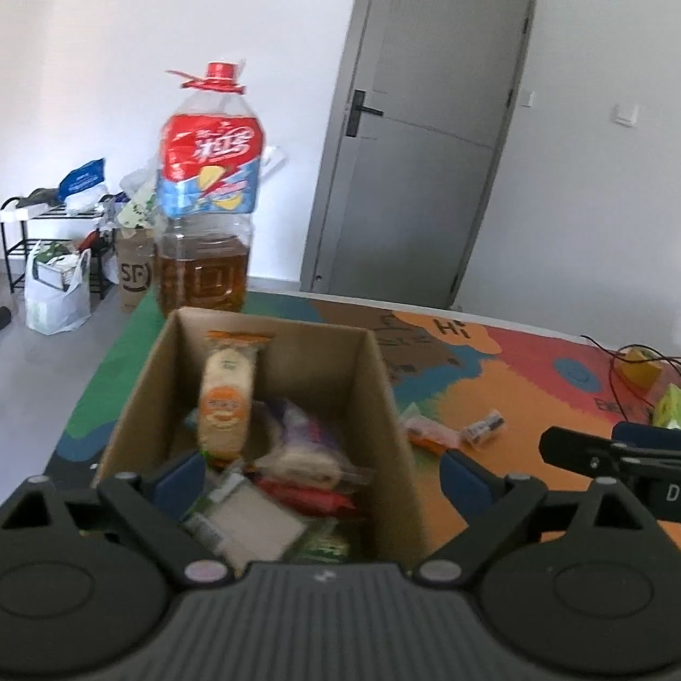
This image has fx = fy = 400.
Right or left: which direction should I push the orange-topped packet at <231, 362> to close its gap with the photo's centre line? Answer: right
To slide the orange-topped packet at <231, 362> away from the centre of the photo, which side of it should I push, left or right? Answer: right
